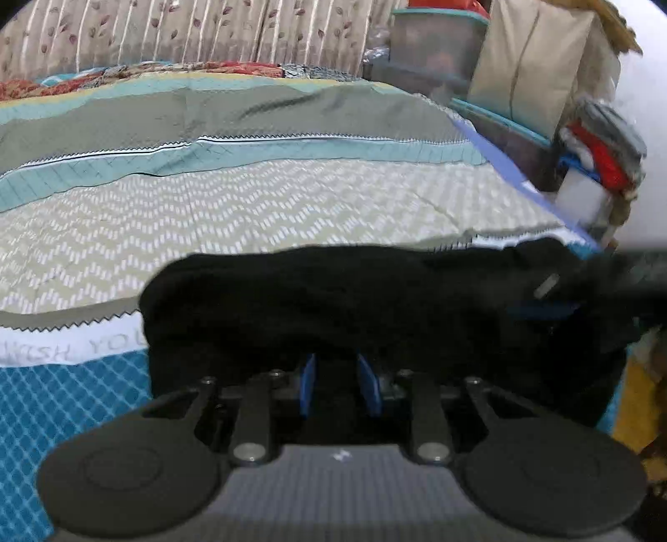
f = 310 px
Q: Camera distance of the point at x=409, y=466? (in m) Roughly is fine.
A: 0.05m
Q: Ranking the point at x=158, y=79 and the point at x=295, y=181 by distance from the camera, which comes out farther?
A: the point at x=158, y=79
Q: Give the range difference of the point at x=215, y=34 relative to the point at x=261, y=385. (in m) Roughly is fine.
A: 0.81m
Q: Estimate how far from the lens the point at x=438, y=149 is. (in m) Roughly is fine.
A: 0.69m
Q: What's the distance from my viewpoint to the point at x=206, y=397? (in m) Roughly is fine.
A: 0.08m
